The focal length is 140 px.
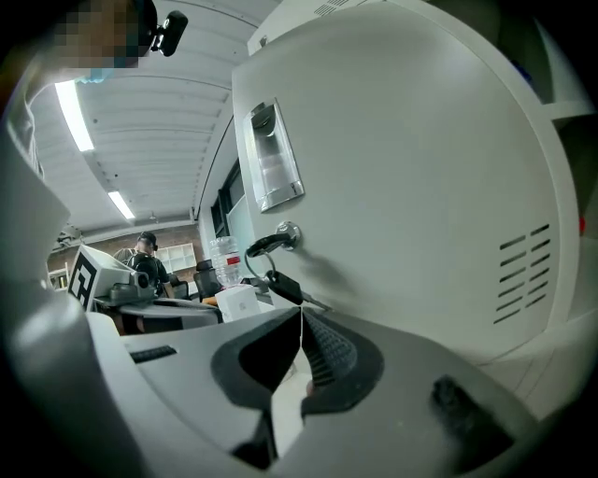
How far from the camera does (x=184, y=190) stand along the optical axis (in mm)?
2589

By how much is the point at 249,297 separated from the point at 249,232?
104.4 cm

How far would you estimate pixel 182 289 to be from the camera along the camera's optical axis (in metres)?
1.53

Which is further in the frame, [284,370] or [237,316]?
[237,316]

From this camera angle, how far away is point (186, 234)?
3.35 metres

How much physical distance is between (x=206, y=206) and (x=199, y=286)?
82.15 inches

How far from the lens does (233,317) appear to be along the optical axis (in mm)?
966

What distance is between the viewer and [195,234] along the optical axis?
11.434ft

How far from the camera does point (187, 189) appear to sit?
2.57 meters

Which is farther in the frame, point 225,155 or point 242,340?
point 225,155

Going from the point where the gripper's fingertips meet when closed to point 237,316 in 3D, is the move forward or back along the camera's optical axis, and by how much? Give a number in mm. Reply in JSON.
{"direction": "forward", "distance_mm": 889}

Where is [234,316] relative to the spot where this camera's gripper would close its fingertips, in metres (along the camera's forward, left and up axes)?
(0.871, 0.507, -0.555)

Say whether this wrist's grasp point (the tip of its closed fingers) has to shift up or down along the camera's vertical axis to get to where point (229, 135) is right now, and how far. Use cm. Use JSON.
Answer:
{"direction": "up", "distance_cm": 140.0}

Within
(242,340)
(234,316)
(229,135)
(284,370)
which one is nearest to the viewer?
(242,340)

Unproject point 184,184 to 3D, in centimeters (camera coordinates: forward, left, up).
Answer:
(238.7, 241.6, 115.4)

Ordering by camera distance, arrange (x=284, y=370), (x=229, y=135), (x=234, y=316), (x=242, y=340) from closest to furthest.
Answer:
(x=242, y=340), (x=284, y=370), (x=234, y=316), (x=229, y=135)

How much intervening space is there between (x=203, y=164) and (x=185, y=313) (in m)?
2.91

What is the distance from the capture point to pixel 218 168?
2038 millimetres

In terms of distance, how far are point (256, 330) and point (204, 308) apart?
0.10 meters

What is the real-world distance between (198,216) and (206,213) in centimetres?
54.8

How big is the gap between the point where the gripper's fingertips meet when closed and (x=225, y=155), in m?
2.42

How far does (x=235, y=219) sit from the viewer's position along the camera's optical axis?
7.470 feet

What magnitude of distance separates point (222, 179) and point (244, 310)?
2394 millimetres

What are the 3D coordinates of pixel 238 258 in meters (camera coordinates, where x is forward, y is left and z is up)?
(1.205, 0.544, -0.172)

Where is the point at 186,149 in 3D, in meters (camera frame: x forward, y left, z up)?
(1.625, 1.749, 1.386)

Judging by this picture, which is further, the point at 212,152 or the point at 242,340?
the point at 212,152

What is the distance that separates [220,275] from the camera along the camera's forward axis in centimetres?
112.8
